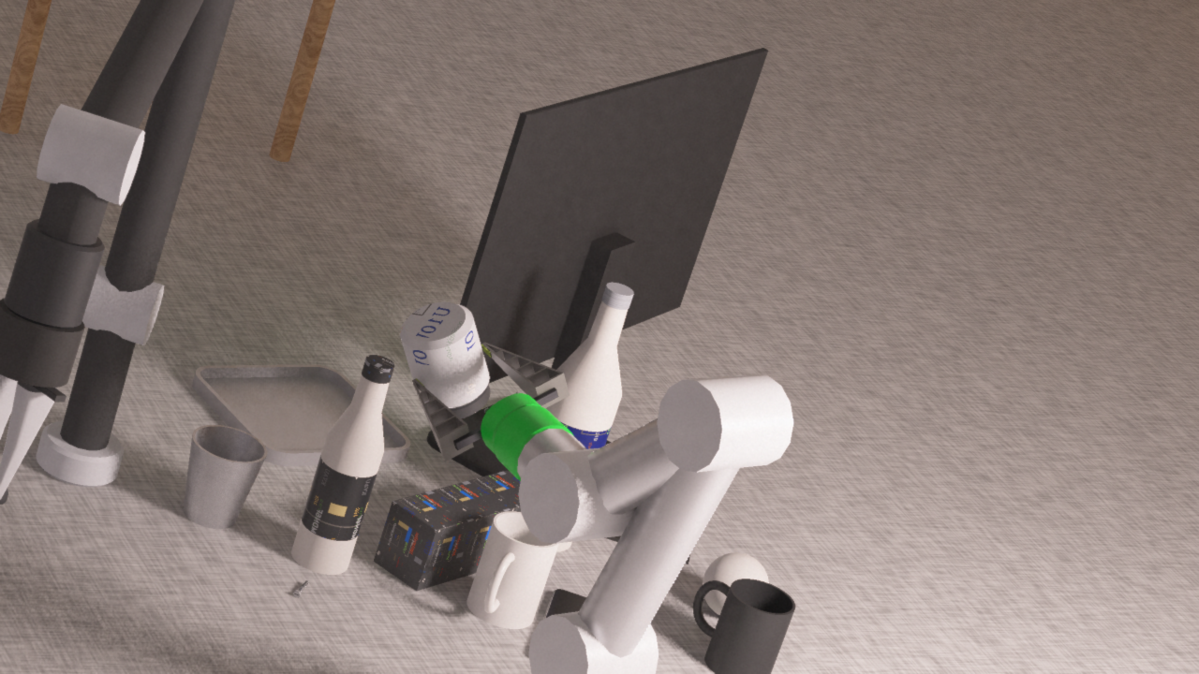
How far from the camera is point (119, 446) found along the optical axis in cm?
334.2

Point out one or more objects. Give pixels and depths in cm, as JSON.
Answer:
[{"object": "bottle", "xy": [345, 476], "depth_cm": 325.7}, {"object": "mug", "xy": [510, 574], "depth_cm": 328.9}]

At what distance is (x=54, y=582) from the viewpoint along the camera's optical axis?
3122mm

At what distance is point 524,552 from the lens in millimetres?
3279

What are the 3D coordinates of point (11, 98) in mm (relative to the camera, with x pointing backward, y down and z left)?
(-4081, -299, 738)

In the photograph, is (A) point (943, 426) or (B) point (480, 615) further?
(A) point (943, 426)

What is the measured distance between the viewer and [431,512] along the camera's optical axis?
10.932 ft

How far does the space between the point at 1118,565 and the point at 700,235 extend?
651 mm

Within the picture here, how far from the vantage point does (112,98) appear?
8.860ft

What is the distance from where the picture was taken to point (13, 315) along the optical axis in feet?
8.788

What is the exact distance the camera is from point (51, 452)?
330.3 centimetres

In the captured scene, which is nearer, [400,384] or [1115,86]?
[400,384]

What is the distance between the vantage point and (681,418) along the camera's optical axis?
2.842 meters

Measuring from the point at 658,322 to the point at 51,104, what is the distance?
84.1 cm

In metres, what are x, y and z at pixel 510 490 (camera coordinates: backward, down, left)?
(-3.434, 0.163, 0.094)

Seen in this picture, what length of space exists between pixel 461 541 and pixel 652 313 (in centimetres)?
57.3

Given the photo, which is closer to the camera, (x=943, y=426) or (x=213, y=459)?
(x=213, y=459)

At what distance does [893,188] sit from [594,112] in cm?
159.5
